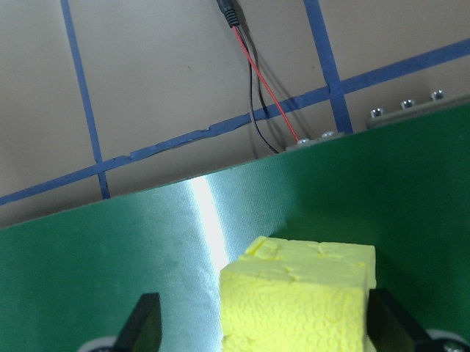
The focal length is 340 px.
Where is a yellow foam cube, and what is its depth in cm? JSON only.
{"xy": [294, 295], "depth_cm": 13.3}
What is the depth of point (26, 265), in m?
0.280
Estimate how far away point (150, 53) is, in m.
0.314
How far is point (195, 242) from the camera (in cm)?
21.5
